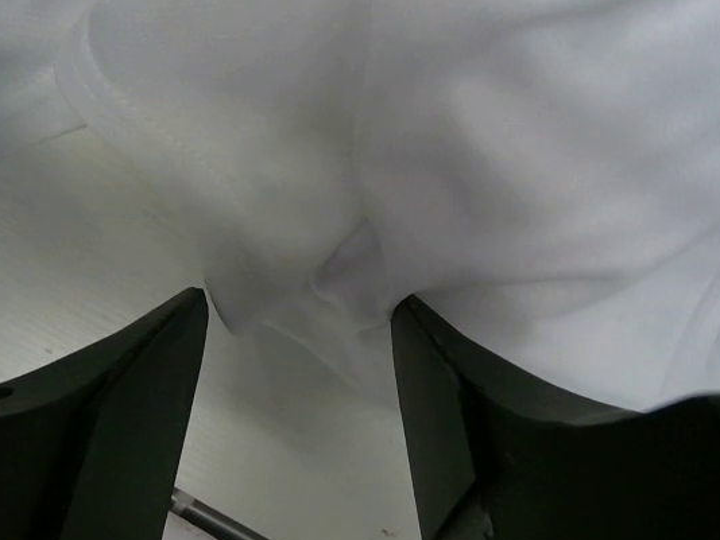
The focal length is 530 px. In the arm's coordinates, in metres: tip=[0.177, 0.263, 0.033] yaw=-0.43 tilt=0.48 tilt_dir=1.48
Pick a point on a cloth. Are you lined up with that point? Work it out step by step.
Cloth: at (483, 113)
Spot straight below the gripper: (308, 275)
Gap right in the picture ≈ 0.046 m
Gap up in the picture ≈ 0.051 m
Picture right, in the arm's axes = (cos(yaw), sin(yaw)) = (cos(-0.43), sin(-0.43)) = (0.909, -0.417)
Picture up, in the arm's axes = (-sin(yaw), cos(yaw)) = (0.417, 0.909)
Move = gap right × picture right + gap up × picture up = 0.046 × (0.909, -0.417) + 0.051 × (0.417, 0.909) = (0.063, 0.027) m
New position = tip + move = (0.177, 0.263) + (0.063, 0.027) = (0.240, 0.290) m
Distance to move = √(0.063² + 0.027²) = 0.069 m
Lined up (within 0.02 m)? 0.069 ≥ 0.02, so no
